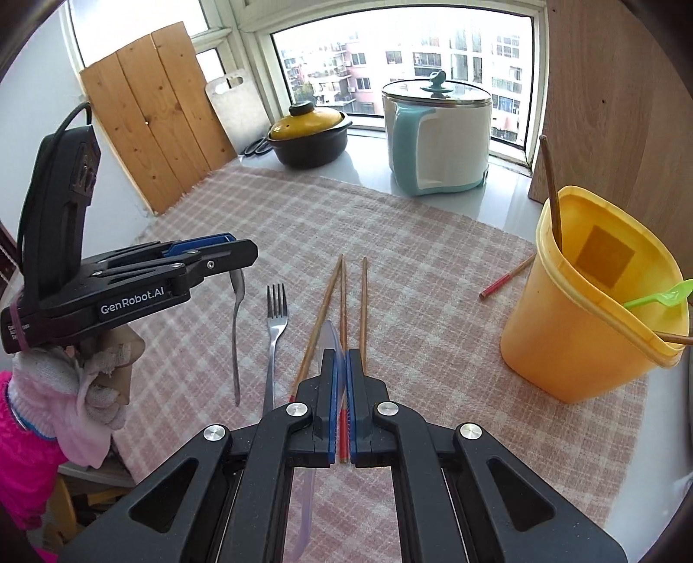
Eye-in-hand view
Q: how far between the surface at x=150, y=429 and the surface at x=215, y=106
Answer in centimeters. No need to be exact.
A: 68 centimeters
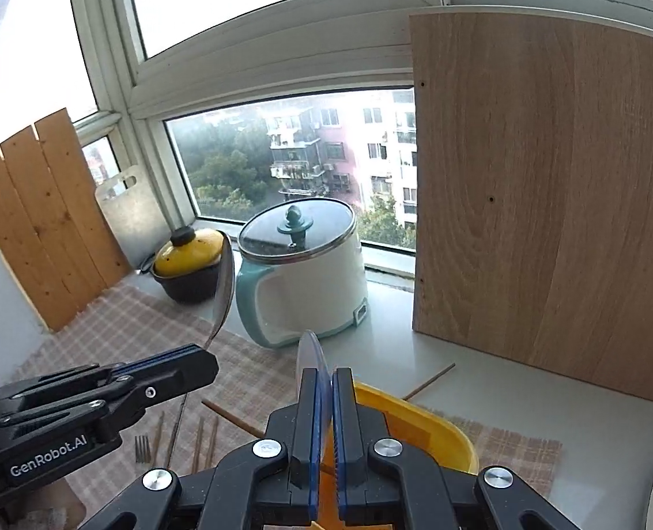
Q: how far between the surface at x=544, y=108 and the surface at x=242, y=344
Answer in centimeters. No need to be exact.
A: 50 centimeters
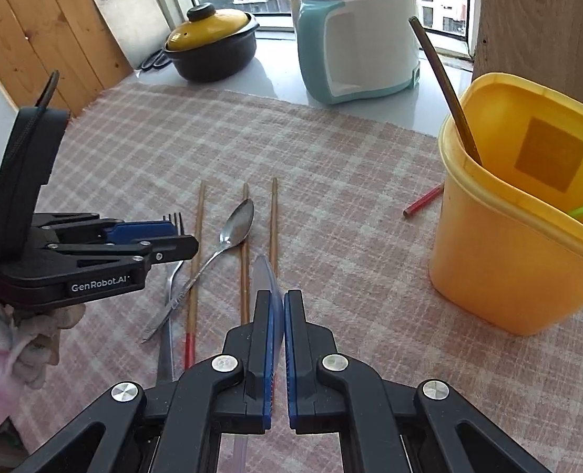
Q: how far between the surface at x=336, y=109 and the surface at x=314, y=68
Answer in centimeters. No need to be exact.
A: 8 centimeters
